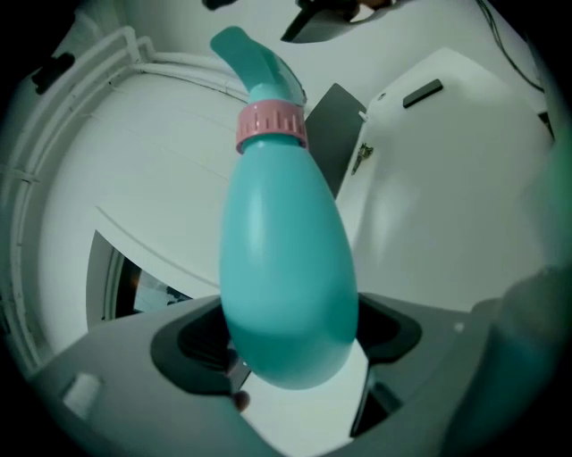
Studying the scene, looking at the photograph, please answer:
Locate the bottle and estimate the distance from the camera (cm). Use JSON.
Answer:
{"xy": [286, 276], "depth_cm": 5.8}

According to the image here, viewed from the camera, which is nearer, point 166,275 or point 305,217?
point 305,217

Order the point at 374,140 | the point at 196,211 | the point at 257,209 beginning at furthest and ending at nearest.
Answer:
1. the point at 196,211
2. the point at 374,140
3. the point at 257,209

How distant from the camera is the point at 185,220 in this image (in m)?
0.516

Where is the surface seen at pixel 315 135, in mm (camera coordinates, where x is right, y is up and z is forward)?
(97, 337, 429)

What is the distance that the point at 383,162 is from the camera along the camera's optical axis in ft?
1.065

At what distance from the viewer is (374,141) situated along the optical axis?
1.310 ft

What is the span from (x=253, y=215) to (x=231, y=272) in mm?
32

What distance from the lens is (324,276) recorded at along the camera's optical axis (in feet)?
0.199

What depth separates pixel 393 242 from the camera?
21.8 cm

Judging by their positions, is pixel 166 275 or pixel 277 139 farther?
pixel 166 275

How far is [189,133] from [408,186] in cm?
92.0

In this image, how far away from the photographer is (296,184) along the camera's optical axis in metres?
0.064

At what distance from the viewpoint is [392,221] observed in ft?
0.783

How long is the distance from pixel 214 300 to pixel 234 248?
1.78 inches

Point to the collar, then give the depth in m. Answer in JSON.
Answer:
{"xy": [270, 125], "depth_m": 0.062}

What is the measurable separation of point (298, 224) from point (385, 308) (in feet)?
0.236

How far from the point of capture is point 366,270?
24.9 centimetres

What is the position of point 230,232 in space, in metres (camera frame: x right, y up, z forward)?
(-0.030, -0.002, 0.066)
